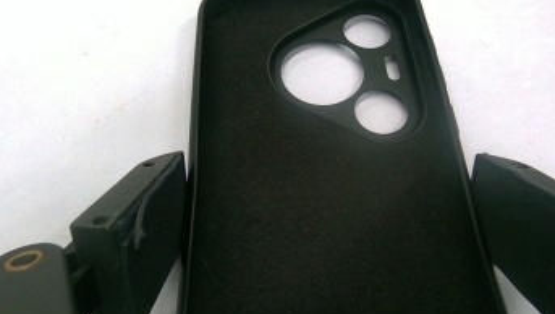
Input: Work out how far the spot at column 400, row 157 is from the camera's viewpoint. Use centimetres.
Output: 9.5
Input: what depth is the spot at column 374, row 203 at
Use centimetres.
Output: 9.0
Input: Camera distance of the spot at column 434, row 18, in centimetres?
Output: 13.8
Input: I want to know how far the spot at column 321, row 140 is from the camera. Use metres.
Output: 0.099
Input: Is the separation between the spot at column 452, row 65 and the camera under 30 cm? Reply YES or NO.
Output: YES
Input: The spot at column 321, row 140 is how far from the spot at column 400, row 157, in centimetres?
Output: 2.2
